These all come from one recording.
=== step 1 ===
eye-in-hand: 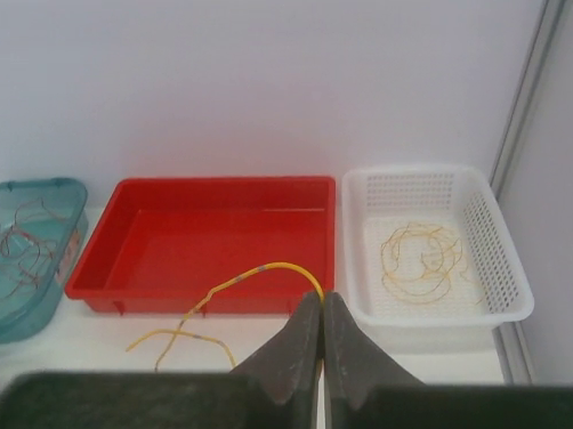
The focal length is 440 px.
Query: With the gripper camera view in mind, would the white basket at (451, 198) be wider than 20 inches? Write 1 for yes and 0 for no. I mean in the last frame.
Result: 0
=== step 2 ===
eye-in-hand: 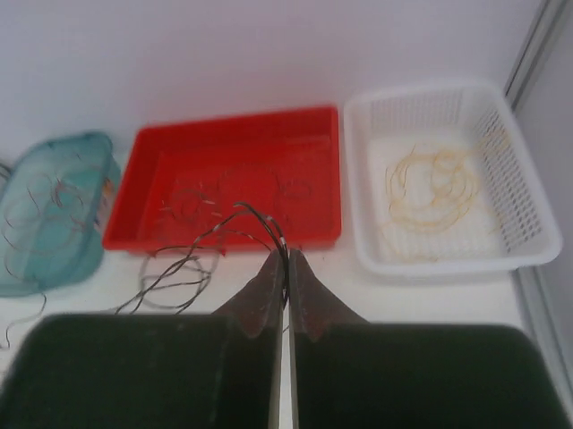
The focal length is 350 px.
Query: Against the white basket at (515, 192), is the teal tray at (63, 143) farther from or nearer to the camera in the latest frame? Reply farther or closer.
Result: Farther
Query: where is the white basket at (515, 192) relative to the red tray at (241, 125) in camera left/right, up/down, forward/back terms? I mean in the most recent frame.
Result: 17.9 inches to the right / 6.0 inches down / 7.1 inches back
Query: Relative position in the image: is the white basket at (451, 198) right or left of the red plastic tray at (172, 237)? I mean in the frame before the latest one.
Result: Right
